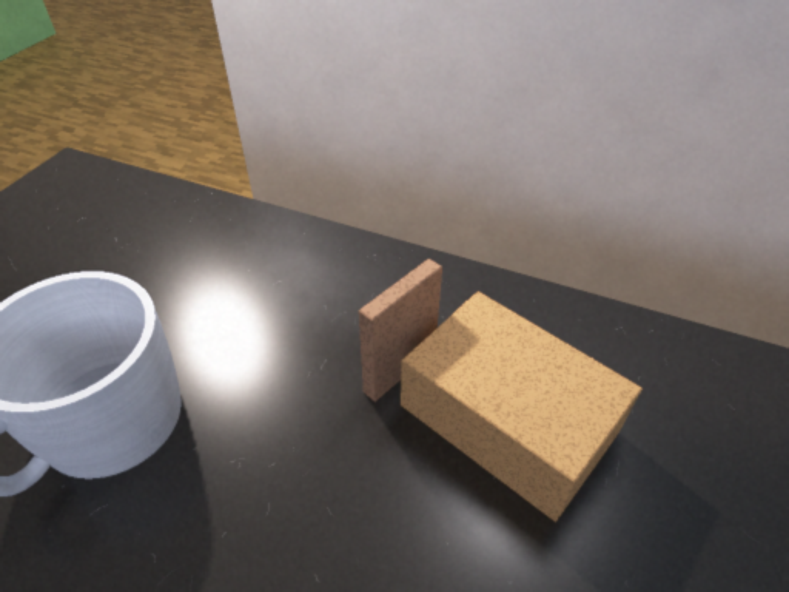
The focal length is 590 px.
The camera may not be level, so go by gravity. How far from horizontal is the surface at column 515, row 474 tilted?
90 degrees

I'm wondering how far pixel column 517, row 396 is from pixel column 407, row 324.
7.6 cm

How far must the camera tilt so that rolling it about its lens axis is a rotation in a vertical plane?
46 degrees

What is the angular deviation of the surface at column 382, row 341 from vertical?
0 degrees

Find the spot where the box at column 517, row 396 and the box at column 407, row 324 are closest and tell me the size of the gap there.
1.2 cm

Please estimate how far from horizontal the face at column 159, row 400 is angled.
86 degrees

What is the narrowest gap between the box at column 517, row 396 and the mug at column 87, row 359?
13.1 cm

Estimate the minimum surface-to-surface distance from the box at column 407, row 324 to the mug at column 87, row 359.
10.8 cm

